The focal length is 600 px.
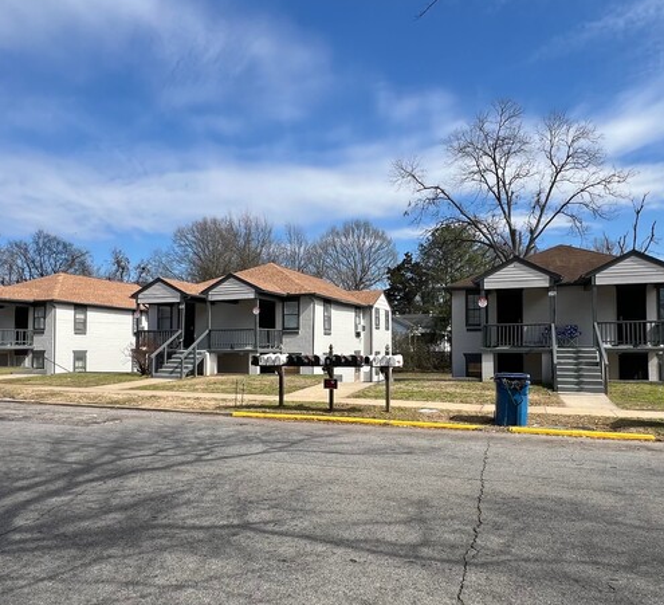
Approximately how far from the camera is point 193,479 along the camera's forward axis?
6.78m

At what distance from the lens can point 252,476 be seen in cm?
700

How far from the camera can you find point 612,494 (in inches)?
261

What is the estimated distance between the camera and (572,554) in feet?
15.3

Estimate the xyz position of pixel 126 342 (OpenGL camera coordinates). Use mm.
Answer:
(-12823, -2551, -36250)

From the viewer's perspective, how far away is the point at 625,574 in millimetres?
4292

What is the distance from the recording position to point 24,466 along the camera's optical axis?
7.31m

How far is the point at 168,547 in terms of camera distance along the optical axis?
14.8 ft

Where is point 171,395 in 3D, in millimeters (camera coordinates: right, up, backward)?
(-4835, -2785, -17436)

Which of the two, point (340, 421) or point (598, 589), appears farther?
point (340, 421)

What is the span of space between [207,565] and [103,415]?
406 inches

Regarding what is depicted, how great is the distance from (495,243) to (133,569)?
131ft

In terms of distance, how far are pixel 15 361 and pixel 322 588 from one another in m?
34.9

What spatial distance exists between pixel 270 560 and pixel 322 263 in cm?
5750

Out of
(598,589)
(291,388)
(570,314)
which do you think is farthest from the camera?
(570,314)

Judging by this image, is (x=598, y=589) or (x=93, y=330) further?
(x=93, y=330)

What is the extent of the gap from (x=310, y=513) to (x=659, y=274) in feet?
68.6

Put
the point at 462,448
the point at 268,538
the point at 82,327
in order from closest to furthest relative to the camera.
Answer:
1. the point at 268,538
2. the point at 462,448
3. the point at 82,327

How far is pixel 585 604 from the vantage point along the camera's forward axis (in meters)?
3.80

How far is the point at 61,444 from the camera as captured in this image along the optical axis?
353 inches

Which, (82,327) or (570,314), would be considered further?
(82,327)

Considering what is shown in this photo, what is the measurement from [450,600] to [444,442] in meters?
6.54

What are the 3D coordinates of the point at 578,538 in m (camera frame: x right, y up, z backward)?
(2.01, -1.96, -5.05)
